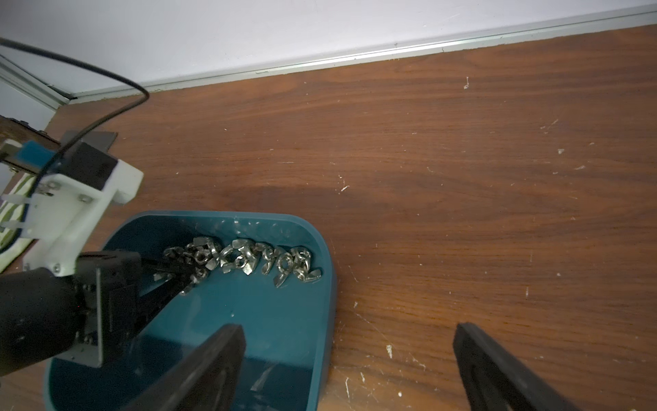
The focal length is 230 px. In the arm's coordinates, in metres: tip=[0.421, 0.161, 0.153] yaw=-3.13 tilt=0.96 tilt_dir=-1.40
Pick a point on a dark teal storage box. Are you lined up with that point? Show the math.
Dark teal storage box: pixel (286, 317)
Spot straight below the gripper: (372, 336)
Offset right in the picture: about -0.084 m
Offset up in the picture: about 0.015 m
Picture right, in the arm's axes = (cos(yaw), sin(yaw)) = (cos(-3.13), sin(-3.13)) = (-1.000, -0.012)
Picture up, in the arm's axes = (-sin(yaw), cos(yaw)) = (0.012, -1.000)
Move = offset right * picture right + offset up * picture up = -0.084 * (-1.000, -0.012) + 0.015 * (0.012, -1.000) = (0.084, -0.014) m
Goal = tip + move = (0.421, 0.161) + (0.084, -0.014) = (0.505, 0.147) m
Distance to move = sqrt(0.084^2 + (-0.014)^2) = 0.085 m
Lined up (within 0.02 m)? 0.085 >= 0.02, so no
